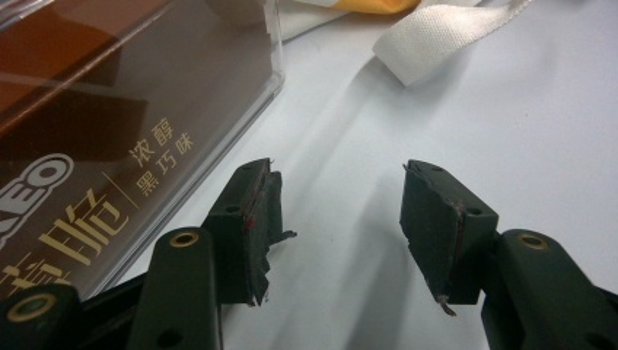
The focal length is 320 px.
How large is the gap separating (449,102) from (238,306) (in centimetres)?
12.5

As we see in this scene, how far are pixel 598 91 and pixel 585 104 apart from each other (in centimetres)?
1.3

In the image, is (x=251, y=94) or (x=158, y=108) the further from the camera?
(x=251, y=94)

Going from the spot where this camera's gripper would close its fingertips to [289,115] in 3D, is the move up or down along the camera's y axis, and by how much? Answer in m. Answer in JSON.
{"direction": "up", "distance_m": 0.029}

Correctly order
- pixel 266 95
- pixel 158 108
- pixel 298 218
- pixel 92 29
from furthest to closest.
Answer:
1. pixel 266 95
2. pixel 298 218
3. pixel 158 108
4. pixel 92 29

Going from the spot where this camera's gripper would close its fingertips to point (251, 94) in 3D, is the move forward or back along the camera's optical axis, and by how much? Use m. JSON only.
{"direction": "forward", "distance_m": 0.021}

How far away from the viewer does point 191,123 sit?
0.352 feet

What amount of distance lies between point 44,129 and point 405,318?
0.354 ft

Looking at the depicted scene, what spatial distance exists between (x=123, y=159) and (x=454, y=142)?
0.406 ft

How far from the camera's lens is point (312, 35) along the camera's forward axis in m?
0.176

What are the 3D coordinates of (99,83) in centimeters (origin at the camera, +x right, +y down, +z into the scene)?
(-5.0, -2.2, 7.5)

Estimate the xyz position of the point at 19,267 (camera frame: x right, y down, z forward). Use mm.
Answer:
(-68, 22, 74)

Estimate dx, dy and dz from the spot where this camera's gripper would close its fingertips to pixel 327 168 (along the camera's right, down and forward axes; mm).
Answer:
(-2, -5, 18)

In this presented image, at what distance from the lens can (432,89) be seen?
0.498 feet

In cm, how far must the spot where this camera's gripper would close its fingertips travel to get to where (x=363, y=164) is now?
2.3

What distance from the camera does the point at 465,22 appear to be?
114mm

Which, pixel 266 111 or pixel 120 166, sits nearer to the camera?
pixel 120 166

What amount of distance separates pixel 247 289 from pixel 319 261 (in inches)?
1.74

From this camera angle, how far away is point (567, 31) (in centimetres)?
17.4

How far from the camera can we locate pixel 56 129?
2.74 inches

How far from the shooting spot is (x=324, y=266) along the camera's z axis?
0.108 metres

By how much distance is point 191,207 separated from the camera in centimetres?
12.0

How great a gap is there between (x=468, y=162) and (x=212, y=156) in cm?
10.4

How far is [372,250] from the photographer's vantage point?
0.363 feet

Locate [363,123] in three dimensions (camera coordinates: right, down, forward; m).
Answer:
(0.024, -0.023, 0.142)

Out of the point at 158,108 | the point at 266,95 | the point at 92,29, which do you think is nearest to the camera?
the point at 92,29

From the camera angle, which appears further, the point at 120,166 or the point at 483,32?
the point at 483,32
